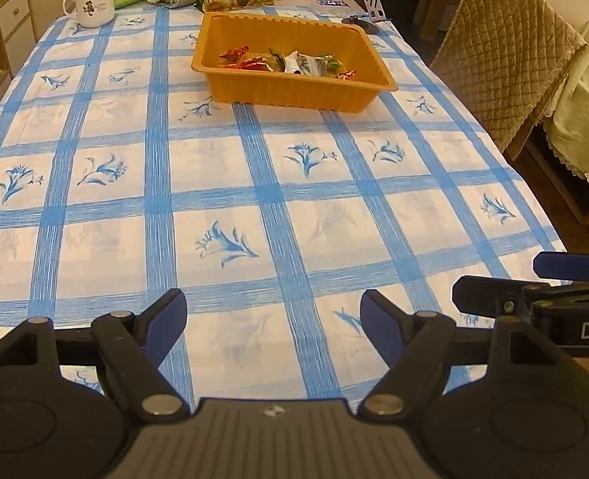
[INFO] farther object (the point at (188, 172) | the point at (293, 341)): The point at (188, 172).
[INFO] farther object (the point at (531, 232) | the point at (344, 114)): The point at (344, 114).
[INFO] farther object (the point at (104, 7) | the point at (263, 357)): The point at (104, 7).
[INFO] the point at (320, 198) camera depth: 416 millimetres.
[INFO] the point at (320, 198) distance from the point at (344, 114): 173 millimetres.
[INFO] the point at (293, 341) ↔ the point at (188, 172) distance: 220 millimetres.
